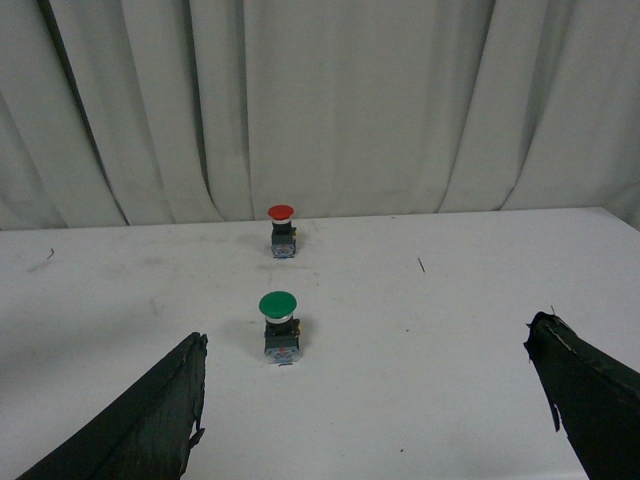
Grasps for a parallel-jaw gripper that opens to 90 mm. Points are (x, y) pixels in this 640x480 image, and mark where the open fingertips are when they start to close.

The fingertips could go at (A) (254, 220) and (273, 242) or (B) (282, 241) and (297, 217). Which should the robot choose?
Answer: B

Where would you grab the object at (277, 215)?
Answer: [[255, 226], [309, 228]]

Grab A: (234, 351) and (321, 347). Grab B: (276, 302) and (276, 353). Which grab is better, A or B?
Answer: B

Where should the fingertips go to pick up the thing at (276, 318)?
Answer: [[251, 326], [308, 324]]

